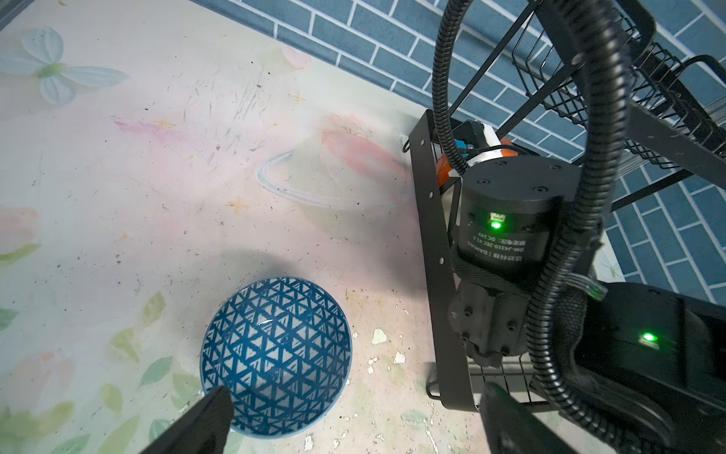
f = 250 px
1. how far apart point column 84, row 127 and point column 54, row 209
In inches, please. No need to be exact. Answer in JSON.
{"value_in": 4}
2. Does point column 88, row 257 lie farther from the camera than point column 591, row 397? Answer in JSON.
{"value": true}
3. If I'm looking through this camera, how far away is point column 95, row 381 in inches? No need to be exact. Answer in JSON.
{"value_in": 8}
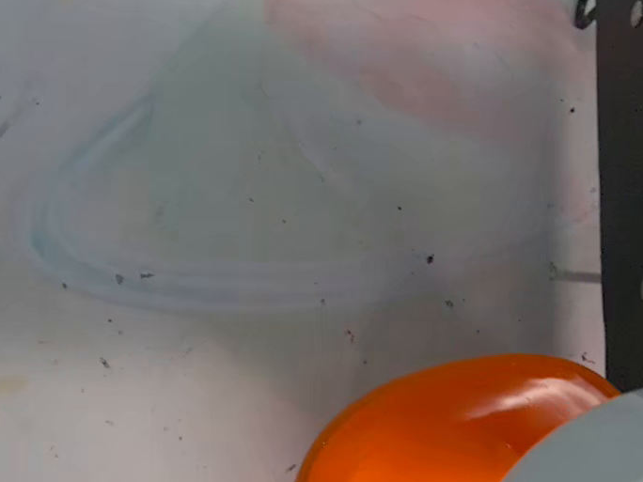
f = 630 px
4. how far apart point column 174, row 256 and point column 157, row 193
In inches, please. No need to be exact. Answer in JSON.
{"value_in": 1}
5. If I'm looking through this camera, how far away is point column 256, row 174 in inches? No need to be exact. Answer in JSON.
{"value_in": 10}
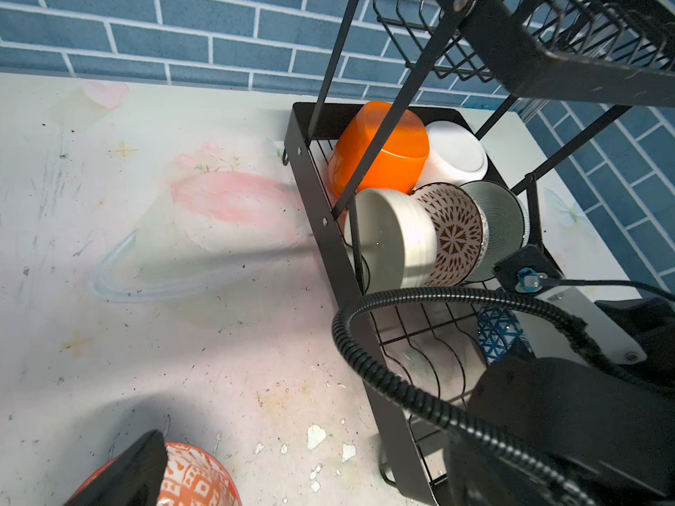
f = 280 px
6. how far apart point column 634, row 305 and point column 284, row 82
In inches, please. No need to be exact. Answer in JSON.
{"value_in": 19}
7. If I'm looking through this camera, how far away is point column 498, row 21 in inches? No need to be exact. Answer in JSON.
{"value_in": 6}
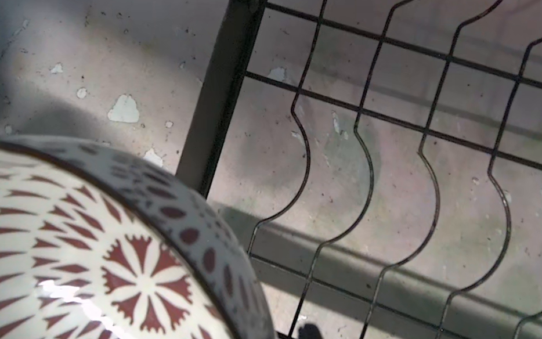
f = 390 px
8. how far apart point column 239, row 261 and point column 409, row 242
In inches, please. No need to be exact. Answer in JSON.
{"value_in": 7}
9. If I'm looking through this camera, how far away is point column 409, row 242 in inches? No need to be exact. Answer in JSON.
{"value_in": 9}
